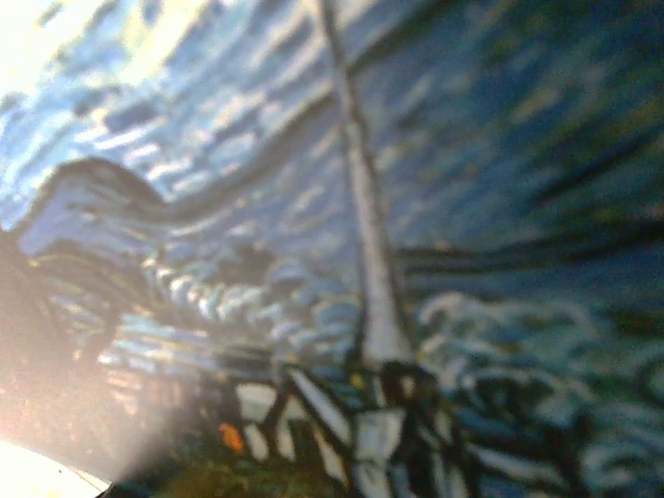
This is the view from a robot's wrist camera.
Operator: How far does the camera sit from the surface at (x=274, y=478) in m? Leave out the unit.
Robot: 0.057
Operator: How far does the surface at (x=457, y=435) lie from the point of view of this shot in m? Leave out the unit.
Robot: 0.061
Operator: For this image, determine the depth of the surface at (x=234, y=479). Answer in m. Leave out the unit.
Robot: 0.059
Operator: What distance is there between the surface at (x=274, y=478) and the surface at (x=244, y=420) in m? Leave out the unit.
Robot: 0.024
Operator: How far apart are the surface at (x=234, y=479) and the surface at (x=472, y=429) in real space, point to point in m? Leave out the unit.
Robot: 0.036
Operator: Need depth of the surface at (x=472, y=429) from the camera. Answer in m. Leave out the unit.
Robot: 0.060
